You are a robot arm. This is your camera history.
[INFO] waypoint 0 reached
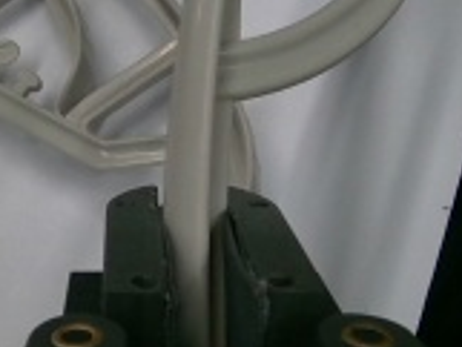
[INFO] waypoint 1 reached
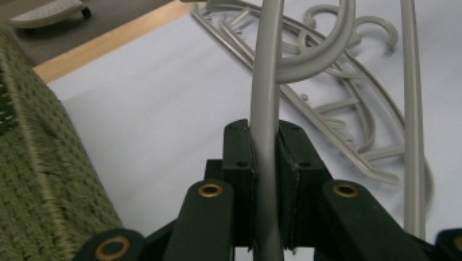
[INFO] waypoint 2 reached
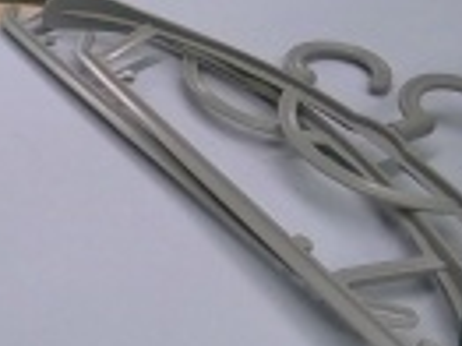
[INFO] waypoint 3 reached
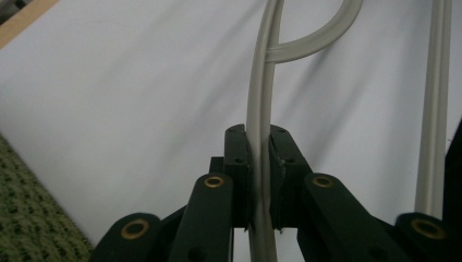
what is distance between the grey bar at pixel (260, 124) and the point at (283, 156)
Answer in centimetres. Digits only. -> 2.1
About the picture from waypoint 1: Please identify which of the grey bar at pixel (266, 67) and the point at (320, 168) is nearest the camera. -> point at (320, 168)
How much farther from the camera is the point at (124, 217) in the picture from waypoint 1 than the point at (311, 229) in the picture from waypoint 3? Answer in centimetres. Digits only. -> 20.9
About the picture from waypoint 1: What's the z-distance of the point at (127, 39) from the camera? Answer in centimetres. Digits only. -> 50.0
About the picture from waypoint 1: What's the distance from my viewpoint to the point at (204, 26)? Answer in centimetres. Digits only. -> 46.1
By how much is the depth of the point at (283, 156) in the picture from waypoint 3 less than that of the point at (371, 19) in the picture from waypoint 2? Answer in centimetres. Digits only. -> 48.9
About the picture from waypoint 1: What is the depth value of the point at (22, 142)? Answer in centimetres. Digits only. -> 34.6
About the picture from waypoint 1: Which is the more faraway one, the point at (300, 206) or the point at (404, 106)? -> point at (404, 106)
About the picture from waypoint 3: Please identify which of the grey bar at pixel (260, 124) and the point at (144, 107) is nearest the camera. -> grey bar at pixel (260, 124)
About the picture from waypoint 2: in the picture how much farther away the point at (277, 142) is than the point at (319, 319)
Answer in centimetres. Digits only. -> 10.4
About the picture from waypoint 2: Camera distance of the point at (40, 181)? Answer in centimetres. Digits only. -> 37.8
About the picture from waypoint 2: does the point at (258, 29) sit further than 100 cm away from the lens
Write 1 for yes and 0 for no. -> 0
